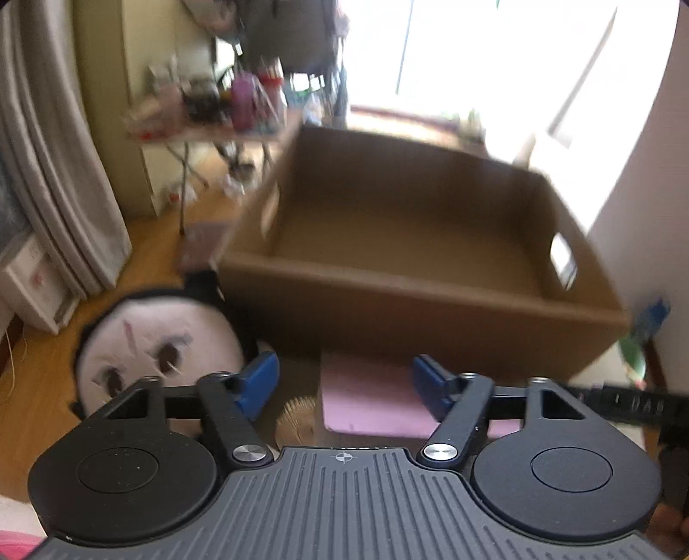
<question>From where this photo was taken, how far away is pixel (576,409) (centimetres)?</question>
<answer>7 cm</answer>
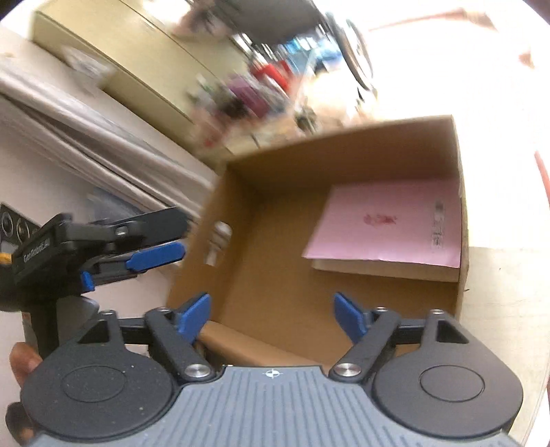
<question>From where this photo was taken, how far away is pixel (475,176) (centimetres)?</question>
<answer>71 cm</answer>
